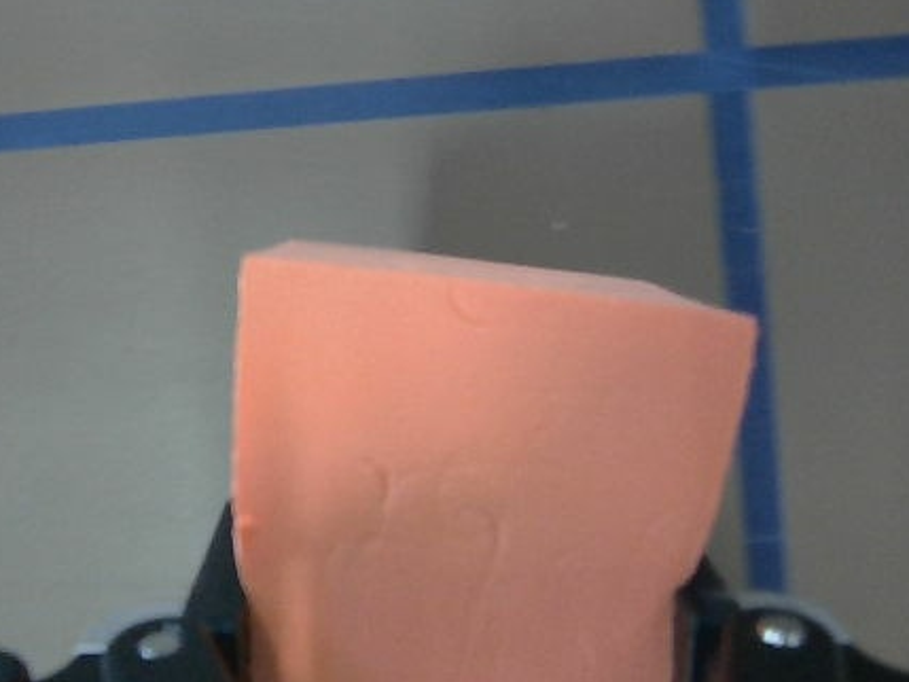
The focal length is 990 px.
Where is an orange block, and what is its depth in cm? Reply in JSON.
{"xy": [482, 450], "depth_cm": 13.6}
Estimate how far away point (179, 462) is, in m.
0.284
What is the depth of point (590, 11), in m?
0.252
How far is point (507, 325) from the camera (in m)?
0.132
